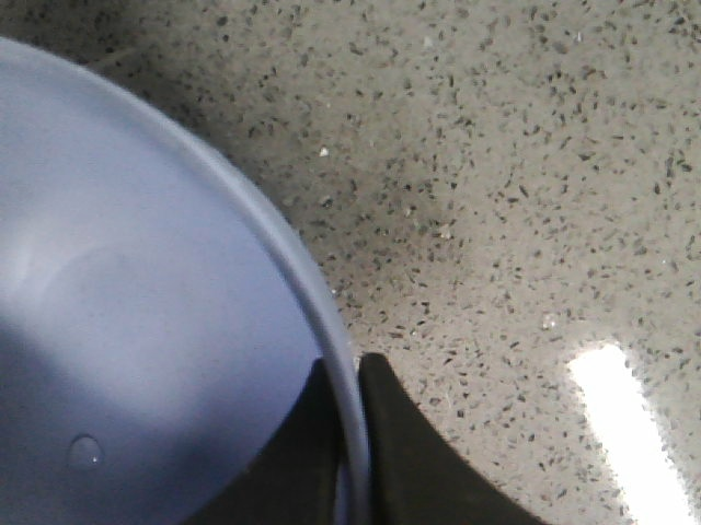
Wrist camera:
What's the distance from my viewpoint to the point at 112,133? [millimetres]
About 113 mm.

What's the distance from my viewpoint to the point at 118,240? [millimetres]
About 139 mm.

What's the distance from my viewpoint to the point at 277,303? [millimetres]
About 124 mm.

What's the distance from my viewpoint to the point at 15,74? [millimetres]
About 107 mm.

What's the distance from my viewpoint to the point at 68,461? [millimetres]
About 147 mm.

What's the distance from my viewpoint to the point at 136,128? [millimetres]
About 106 mm.

